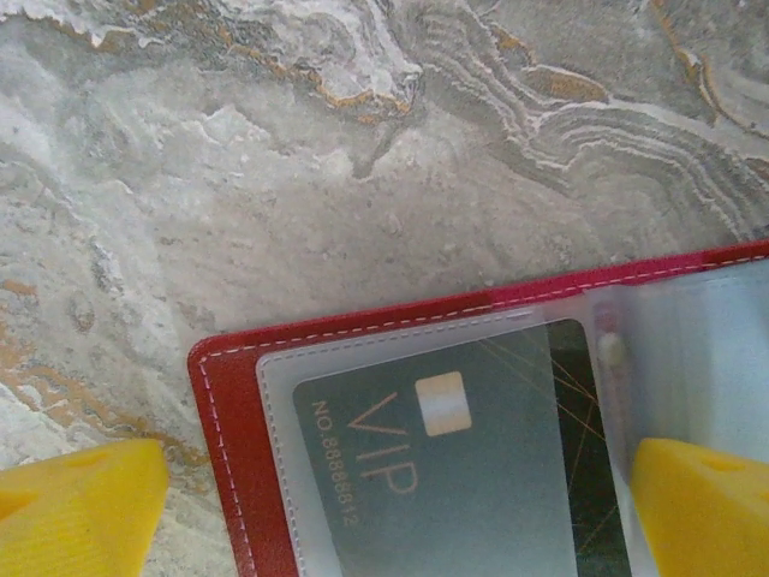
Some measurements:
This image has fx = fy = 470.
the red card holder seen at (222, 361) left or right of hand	left
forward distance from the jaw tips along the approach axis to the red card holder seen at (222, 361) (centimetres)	0.9
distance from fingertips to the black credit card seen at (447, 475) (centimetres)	1.0
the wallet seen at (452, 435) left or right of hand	right
